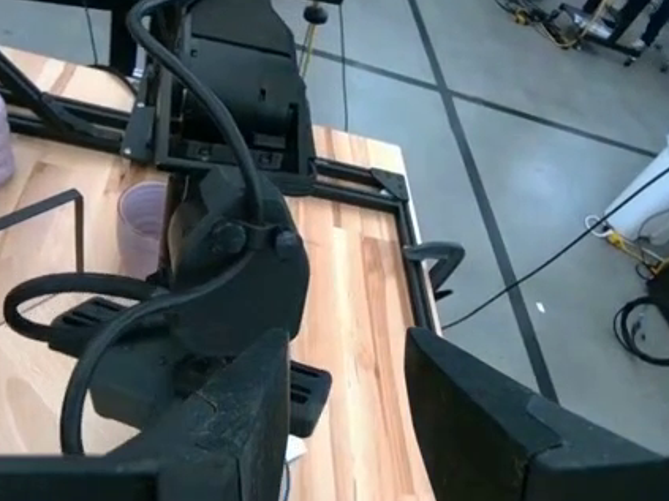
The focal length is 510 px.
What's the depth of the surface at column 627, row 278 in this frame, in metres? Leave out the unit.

2.56

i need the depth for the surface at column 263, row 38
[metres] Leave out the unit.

0.28

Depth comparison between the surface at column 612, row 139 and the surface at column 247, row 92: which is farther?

surface at column 612, row 139

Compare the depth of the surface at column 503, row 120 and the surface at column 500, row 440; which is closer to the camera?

surface at column 500, row 440

